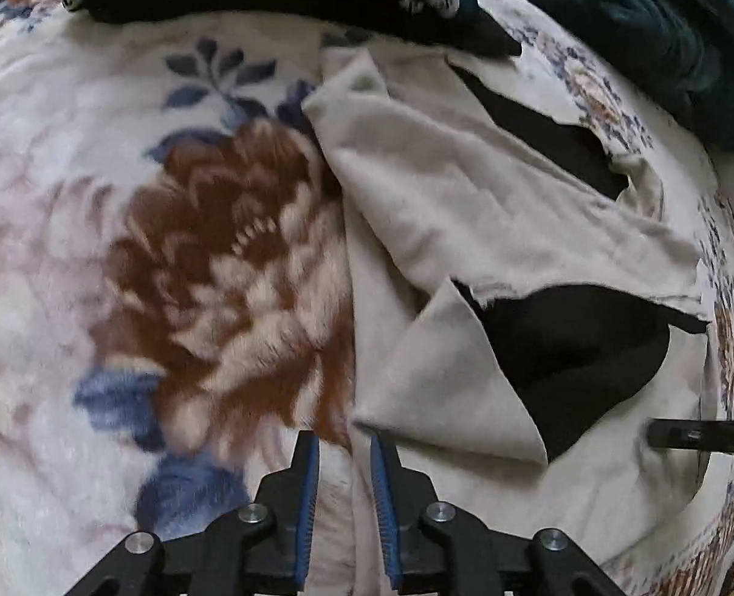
Locate the floral blanket and estimate the distance from the camera (millimetres). (33, 270), 108 mm
What is the Euclidean distance between the point at (341, 461) and the point at (327, 237)? Reply in plain English. It comes to 91 mm.
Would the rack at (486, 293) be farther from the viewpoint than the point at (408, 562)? I'd need a view that shows the rack, and this one doesn't.
